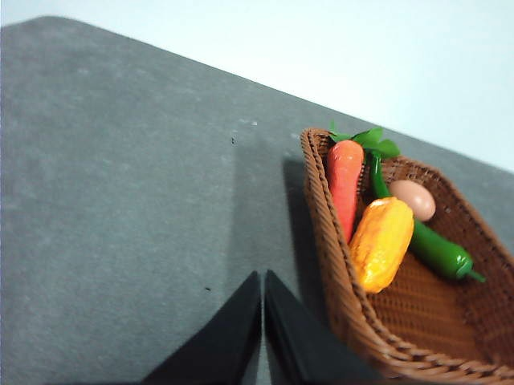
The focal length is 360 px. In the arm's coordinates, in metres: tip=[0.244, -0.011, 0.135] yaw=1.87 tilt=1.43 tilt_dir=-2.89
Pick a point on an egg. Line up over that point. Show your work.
Egg: pixel (413, 199)
Spot straight below the gripper: below the image
Error right in the image ≈ 0.199 m
Error up in the image ≈ 0.266 m
Image right, in the arm's axes = (cos(yaw), sin(yaw)) = (cos(1.87), sin(1.87)) = (-0.295, 0.956)
Image up, in the arm's axes = (-sin(yaw), cos(yaw)) = (-0.956, -0.295)
Move = error right × image right + error up × image up = 0.199 × (-0.295, 0.956) + 0.266 × (-0.956, -0.295) = (-0.313, 0.112) m
New position = tip + move = (0.244, -0.011) + (-0.313, 0.112) = (-0.069, 0.101) m
Distance to move = √((-0.313)² + 0.112²) = 0.332 m
Lined up to begin with (within 0.02 m)? 0.332 ≥ 0.02, so no
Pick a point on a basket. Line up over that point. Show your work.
Basket: pixel (337, 273)
Spot straight below the gripper: below the image
Error right in the image ≈ 0.069 m
Error up in the image ≈ 0.087 m
Image right, in the arm's axes = (cos(yaw), sin(yaw)) = (cos(1.87), sin(1.87)) = (-0.295, 0.956)
Image up, in the arm's axes = (-sin(yaw), cos(yaw)) = (-0.956, -0.295)
Move = error right × image right + error up × image up = 0.069 × (-0.295, 0.956) + 0.087 × (-0.956, -0.295) = (-0.104, 0.040) m
New position = tip + move = (0.244, -0.011) + (-0.104, 0.040) = (0.140, 0.029) m
Distance to move = √((-0.104)² + 0.040²) = 0.111 m
Lined up to begin with (within 0.02 m)? 0.111 ≥ 0.02, so no
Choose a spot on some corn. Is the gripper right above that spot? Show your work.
Corn: pixel (381, 241)
Spot straight below the gripper: below the image
Error right in the image ≈ 0.119 m
Error up in the image ≈ 0.144 m
Image right, in the arm's axes = (cos(yaw), sin(yaw)) = (cos(1.87), sin(1.87)) = (-0.295, 0.956)
Image up, in the arm's axes = (-sin(yaw), cos(yaw)) = (-0.956, -0.295)
Move = error right × image right + error up × image up = 0.119 × (-0.295, 0.956) + 0.144 × (-0.956, -0.295) = (-0.173, 0.071) m
New position = tip + move = (0.244, -0.011) + (-0.173, 0.071) = (0.071, 0.060) m
Distance to move = √((-0.173)² + 0.071²) = 0.187 m
Lined up (within 0.02 m)? 0.187 ≥ 0.02, so no
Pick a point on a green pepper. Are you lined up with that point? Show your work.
Green pepper: pixel (437, 249)
Spot straight below the gripper: below the image
Error right in the image ≈ 0.202 m
Error up in the image ≈ 0.190 m
Image right, in the arm's axes = (cos(yaw), sin(yaw)) = (cos(1.87), sin(1.87)) = (-0.295, 0.956)
Image up, in the arm's axes = (-sin(yaw), cos(yaw)) = (-0.956, -0.295)
Move = error right × image right + error up × image up = 0.202 × (-0.295, 0.956) + 0.190 × (-0.956, -0.295) = (-0.241, 0.137) m
New position = tip + move = (0.244, -0.011) + (-0.241, 0.137) = (0.003, 0.126) m
Distance to move = √((-0.241)² + 0.137²) = 0.277 m
Lined up (within 0.02 m)? 0.277 ≥ 0.02, so no
